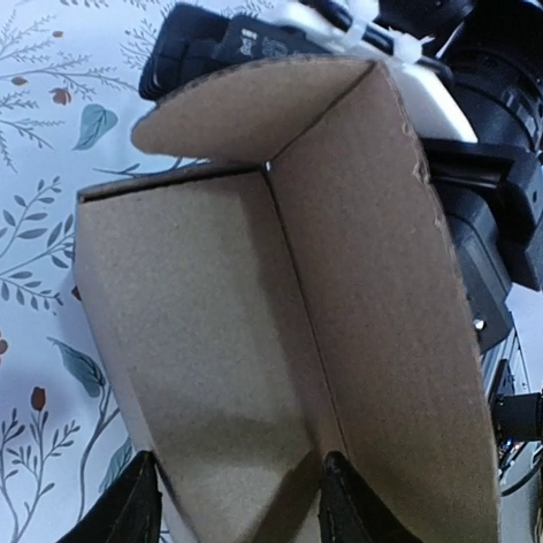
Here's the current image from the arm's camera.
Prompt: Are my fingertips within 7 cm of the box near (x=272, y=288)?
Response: Yep.

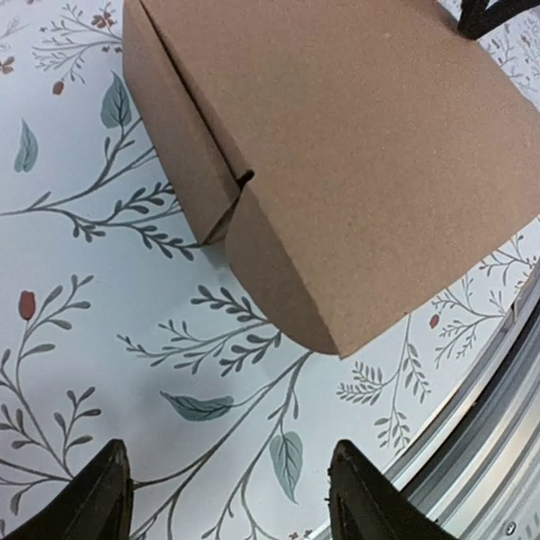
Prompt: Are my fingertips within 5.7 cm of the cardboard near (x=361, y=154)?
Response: Nope.

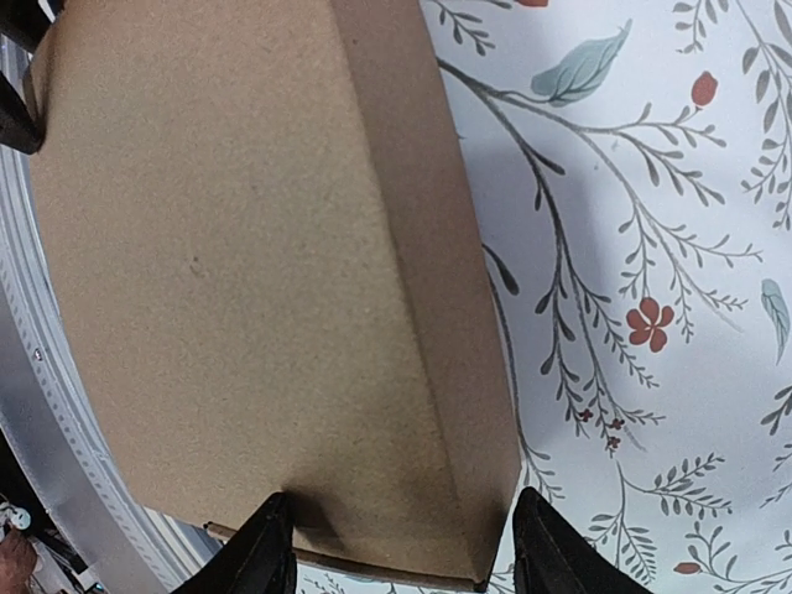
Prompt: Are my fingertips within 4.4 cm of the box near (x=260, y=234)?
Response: Nope.

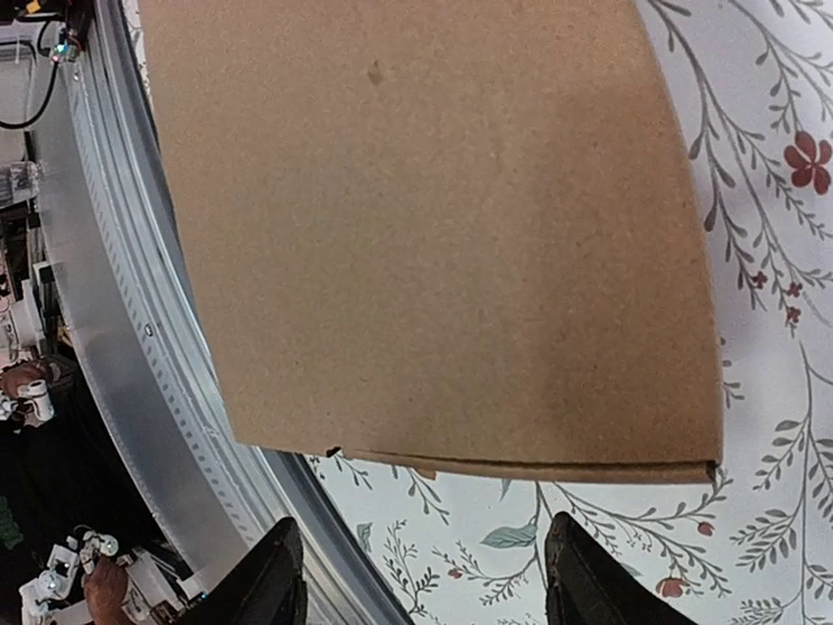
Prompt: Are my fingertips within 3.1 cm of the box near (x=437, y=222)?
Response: Nope.

